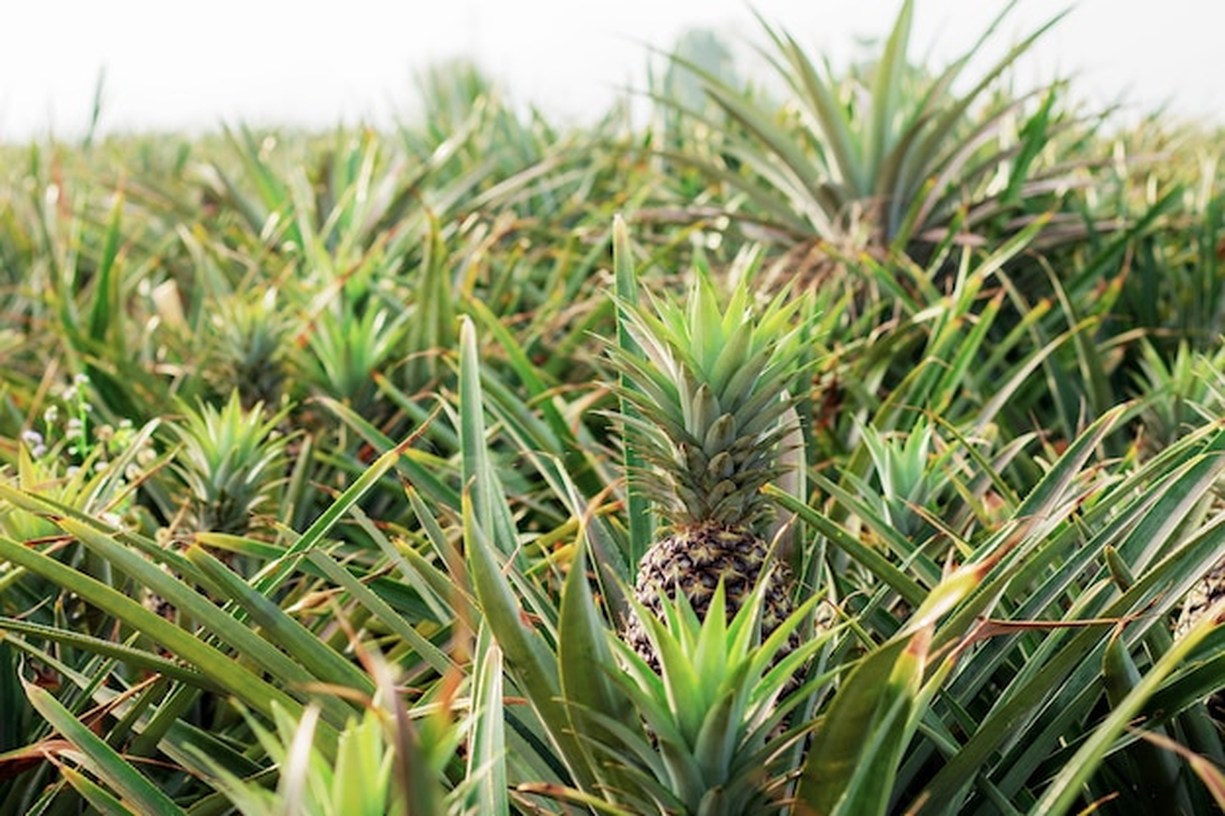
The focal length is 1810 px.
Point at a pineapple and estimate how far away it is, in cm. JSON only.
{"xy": [711, 449], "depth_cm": 124.0}
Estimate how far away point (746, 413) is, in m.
1.242
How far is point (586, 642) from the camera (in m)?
1.057
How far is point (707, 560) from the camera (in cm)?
122.9
